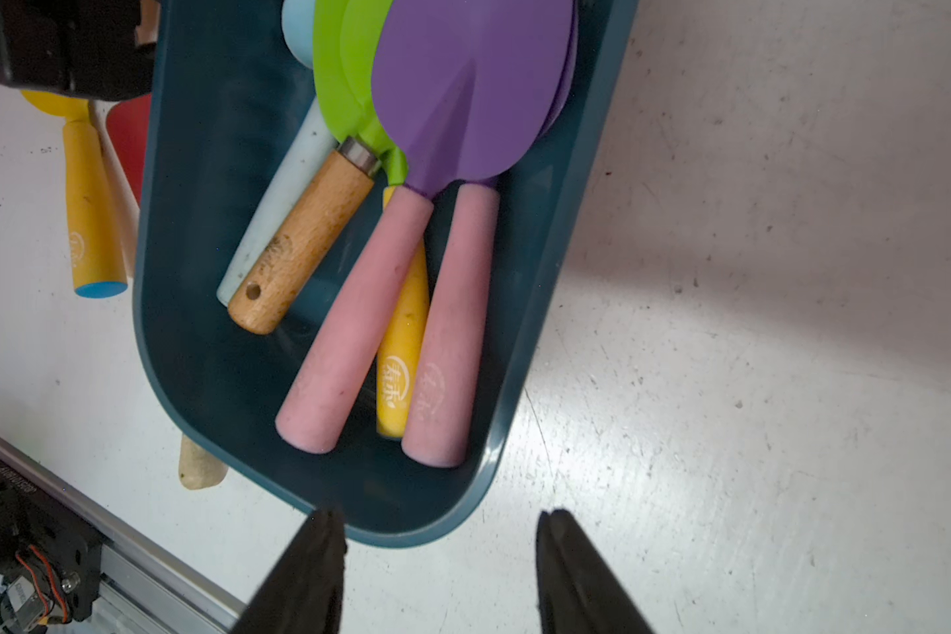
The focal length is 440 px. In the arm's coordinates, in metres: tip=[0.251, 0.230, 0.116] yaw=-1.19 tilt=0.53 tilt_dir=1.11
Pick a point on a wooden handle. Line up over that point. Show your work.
Wooden handle: pixel (340, 189)
Spot straight below the gripper: (509, 442)
Error right in the image ~ -0.080 m
Error up in the image ~ 0.080 m
Image right, in the arm's axes = (cos(yaw), sin(yaw)) = (cos(-1.19), sin(-1.19)) = (0.372, -0.928)
Image up, in the arm's axes = (-sin(yaw), cos(yaw)) = (0.928, 0.372)
Move = error right * image right + error up * image up = -0.080 * (0.372, -0.928) + 0.080 * (0.928, 0.372) = (0.044, 0.104) m
New position = tip + move = (0.251, 0.230) + (0.044, 0.104) = (0.295, 0.334) m
Distance to move = sqrt(0.044**2 + 0.104**2) = 0.113 m
Lined up before moving (within 0.02 m)? 0.113 >= 0.02, so no
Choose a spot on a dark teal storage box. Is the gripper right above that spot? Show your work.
Dark teal storage box: pixel (229, 87)
Spot straight below the gripper: (509, 442)
Error right in the image ~ -0.131 m
Error up in the image ~ 0.121 m
Image right, in the arm's axes = (cos(yaw), sin(yaw)) = (cos(-1.19), sin(-1.19)) = (0.372, -0.928)
Image up, in the arm's axes = (-sin(yaw), cos(yaw)) = (0.928, 0.372)
Move = error right * image right + error up * image up = -0.131 * (0.372, -0.928) + 0.121 * (0.928, 0.372) = (0.064, 0.167) m
New position = tip + move = (0.251, 0.230) + (0.064, 0.167) = (0.315, 0.397) m
Distance to move = sqrt(0.064**2 + 0.167**2) = 0.179 m
Lined up (within 0.02 m)? 0.179 >= 0.02, so no
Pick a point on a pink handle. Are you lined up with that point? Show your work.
Pink handle: pixel (313, 414)
Spot straight below the gripper: (509, 442)
Error right in the image ~ -0.076 m
Error up in the image ~ -0.002 m
Image right, in the arm's axes = (cos(yaw), sin(yaw)) = (cos(-1.19), sin(-1.19)) = (0.372, -0.928)
Image up, in the arm's axes = (-sin(yaw), cos(yaw)) = (0.928, 0.372)
Move = error right * image right + error up * image up = -0.076 * (0.372, -0.928) + (-0.002) * (0.928, 0.372) = (-0.030, 0.070) m
New position = tip + move = (0.251, 0.230) + (-0.030, 0.070) = (0.221, 0.300) m
Distance to move = sqrt((-0.030)**2 + 0.070**2) = 0.076 m
Lined up (within 0.02 m)? 0.076 >= 0.02, so no
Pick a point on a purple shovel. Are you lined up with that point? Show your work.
Purple shovel: pixel (476, 34)
Spot straight below the gripper: (509, 442)
Error right in the image ~ -0.020 m
Error up in the image ~ 0.129 m
Image right, in the arm's axes = (cos(yaw), sin(yaw)) = (cos(-1.19), sin(-1.19)) = (0.372, -0.928)
Image up, in the arm's axes = (-sin(yaw), cos(yaw)) = (0.928, 0.372)
Move = error right * image right + error up * image up = -0.020 * (0.372, -0.928) + 0.129 * (0.928, 0.372) = (0.112, 0.067) m
New position = tip + move = (0.251, 0.230) + (0.112, 0.067) = (0.363, 0.297) m
Distance to move = sqrt(0.112**2 + 0.067**2) = 0.131 m
Lined up (within 0.02 m)? 0.131 >= 0.02, so no
